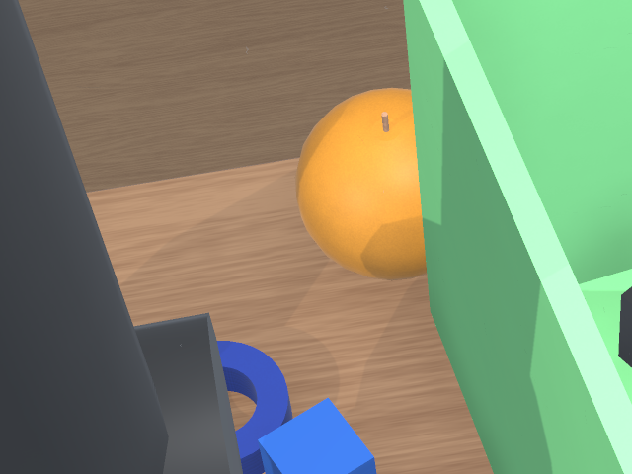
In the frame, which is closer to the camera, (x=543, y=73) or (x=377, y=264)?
(x=543, y=73)

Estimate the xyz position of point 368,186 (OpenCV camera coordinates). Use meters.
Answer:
(0.021, -0.020, 0.857)

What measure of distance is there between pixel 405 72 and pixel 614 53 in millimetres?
1261

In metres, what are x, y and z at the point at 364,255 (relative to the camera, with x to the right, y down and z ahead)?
(0.020, 0.007, 0.870)

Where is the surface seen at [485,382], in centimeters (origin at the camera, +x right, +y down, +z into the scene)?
(6.3, 5.4, 80.8)

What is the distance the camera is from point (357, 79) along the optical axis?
6.693 feet

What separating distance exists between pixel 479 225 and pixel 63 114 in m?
1.364

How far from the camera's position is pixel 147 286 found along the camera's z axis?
921 millimetres

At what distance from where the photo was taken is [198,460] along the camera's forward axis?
61.7 cm

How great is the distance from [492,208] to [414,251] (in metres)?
0.181

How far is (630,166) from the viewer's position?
0.841 m

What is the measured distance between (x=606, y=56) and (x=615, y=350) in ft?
0.488

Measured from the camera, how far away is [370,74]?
2.042 meters

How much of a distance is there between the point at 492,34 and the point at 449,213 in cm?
6.8

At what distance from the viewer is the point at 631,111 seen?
813 millimetres

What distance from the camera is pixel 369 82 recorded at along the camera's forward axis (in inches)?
80.18

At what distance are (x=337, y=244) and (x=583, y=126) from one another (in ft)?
0.391

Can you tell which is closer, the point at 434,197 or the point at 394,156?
the point at 434,197

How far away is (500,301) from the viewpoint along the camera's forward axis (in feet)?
2.374

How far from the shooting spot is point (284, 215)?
3.072 ft

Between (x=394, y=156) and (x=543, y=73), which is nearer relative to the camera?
(x=543, y=73)
